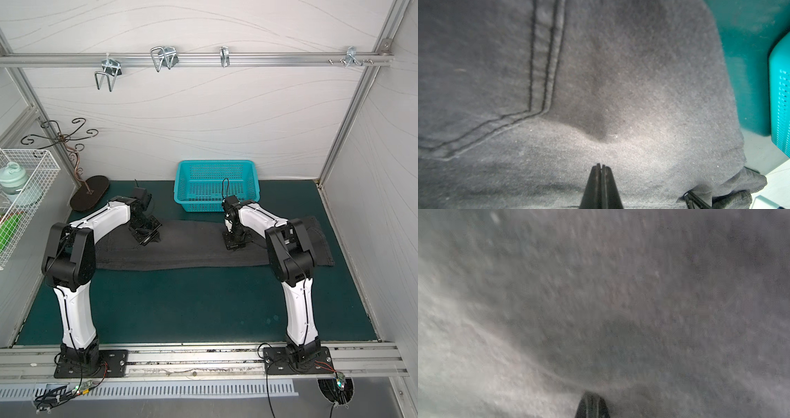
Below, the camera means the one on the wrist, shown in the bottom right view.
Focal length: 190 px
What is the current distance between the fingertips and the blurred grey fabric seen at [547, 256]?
74 millimeters
